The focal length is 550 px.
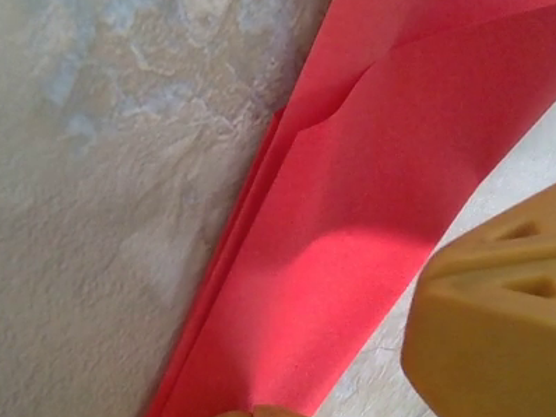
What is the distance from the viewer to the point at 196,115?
0.069 metres

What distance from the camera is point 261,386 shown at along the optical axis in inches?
3.58

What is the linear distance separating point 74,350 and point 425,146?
73mm

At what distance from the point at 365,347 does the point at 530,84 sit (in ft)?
0.214

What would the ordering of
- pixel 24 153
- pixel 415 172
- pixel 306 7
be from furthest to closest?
pixel 415 172, pixel 306 7, pixel 24 153

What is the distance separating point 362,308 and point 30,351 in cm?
6.5

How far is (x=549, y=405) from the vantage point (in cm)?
5.8

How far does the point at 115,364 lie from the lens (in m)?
0.069

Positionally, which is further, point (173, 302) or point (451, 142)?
point (451, 142)

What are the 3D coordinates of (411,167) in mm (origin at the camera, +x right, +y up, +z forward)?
(25, 8, 105)

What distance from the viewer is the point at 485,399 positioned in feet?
0.212

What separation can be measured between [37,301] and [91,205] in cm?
1.2

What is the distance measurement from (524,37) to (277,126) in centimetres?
6.6

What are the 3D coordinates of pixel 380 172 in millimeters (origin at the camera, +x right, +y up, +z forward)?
(18, 6, 98)

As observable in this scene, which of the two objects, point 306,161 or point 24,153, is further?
point 306,161

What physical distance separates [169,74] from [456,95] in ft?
0.209

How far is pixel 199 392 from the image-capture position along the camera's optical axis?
0.264 feet

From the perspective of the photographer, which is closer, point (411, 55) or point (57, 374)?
point (57, 374)

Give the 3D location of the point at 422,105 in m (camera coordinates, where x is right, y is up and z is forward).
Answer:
(0.026, 0.018, 0.101)

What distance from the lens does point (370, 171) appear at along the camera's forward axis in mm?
96

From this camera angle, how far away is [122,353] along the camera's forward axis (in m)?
0.070

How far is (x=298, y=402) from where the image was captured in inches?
3.95

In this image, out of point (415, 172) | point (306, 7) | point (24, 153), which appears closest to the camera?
point (24, 153)
